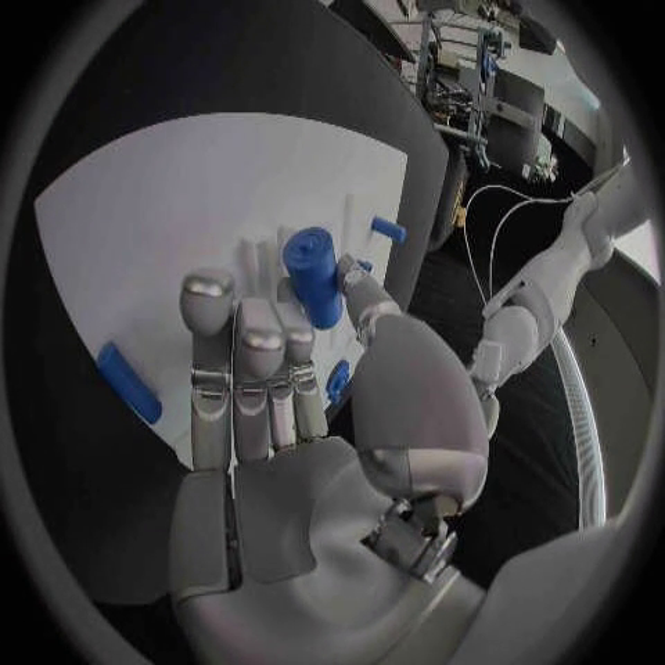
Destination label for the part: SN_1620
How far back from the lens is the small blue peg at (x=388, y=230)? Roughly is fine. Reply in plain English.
Estimated at 20 cm.
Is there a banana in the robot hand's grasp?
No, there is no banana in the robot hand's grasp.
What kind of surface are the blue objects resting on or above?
A flat white surface
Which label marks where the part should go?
The part should go to the place labelled SN_1620.
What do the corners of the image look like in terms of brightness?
The corners are very dark, with the scene shown inside a rounded fisheye view.
